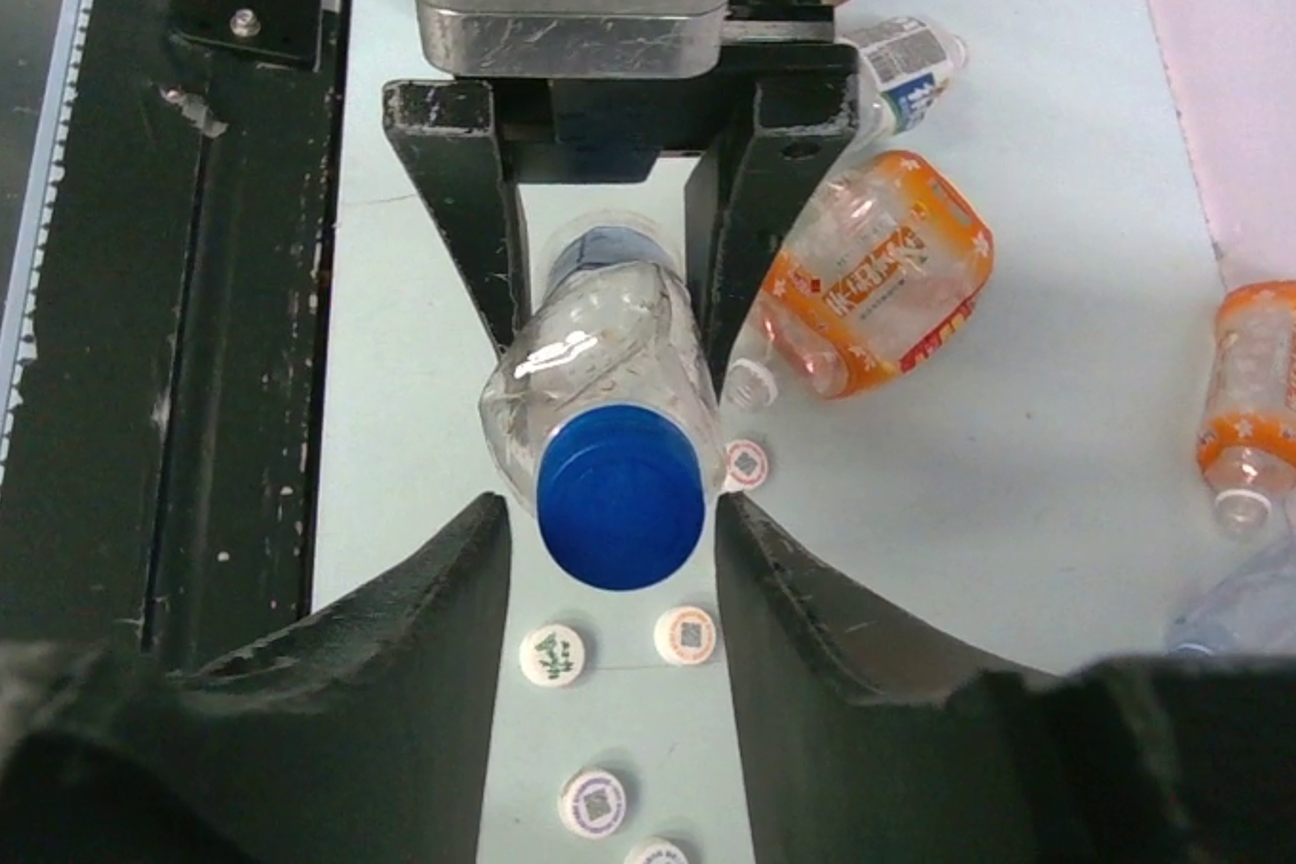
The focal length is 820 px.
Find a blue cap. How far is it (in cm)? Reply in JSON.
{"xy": [621, 503], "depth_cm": 13.8}
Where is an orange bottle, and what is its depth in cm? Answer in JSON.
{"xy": [1255, 444], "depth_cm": 55.5}
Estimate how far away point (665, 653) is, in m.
0.41
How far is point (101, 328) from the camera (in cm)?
36.5
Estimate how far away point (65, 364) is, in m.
0.36
